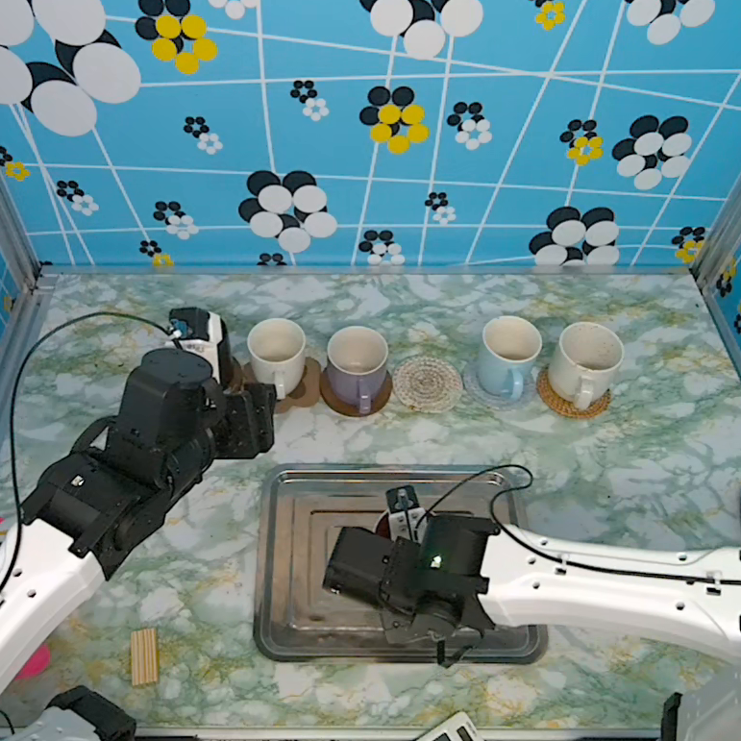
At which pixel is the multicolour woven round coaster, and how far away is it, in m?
(424, 383), 1.073 m
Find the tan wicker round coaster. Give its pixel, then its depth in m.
(546, 392), 1.063 m
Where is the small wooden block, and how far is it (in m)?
(143, 643), 0.827 m
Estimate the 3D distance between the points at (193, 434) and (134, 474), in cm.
5.5
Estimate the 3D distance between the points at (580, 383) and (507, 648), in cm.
36.1
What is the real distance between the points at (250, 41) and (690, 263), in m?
0.858
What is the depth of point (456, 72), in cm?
99.1
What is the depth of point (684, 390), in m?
1.071
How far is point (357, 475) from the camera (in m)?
0.992
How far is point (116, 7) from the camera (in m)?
0.921
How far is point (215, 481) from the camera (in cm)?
97.8
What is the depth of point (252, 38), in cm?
95.5
